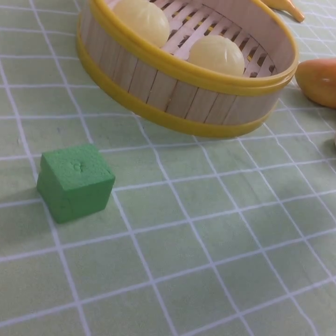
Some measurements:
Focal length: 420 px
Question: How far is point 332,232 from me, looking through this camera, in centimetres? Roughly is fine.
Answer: 38 centimetres

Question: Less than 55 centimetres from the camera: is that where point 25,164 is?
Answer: yes

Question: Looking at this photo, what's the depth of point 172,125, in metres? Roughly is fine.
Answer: 0.40 metres

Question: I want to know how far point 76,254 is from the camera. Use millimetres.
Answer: 282 millimetres

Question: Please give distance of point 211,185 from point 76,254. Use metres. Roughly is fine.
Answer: 0.14 metres

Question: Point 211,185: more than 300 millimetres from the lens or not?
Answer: yes

